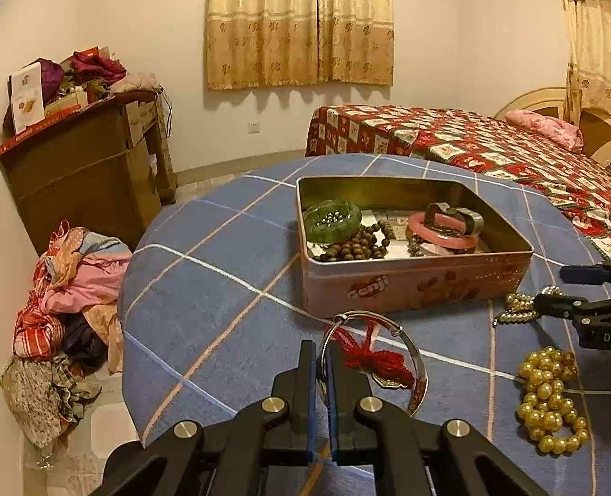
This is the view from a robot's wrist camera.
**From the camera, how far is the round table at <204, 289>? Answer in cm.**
21 cm.

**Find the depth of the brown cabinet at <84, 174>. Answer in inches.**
31 in.

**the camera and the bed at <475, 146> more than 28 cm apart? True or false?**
True.

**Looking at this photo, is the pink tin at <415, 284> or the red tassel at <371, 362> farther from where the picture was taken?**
The pink tin.

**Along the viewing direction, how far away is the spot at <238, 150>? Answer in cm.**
211 cm.

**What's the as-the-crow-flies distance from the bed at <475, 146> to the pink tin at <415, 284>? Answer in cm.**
68 cm.

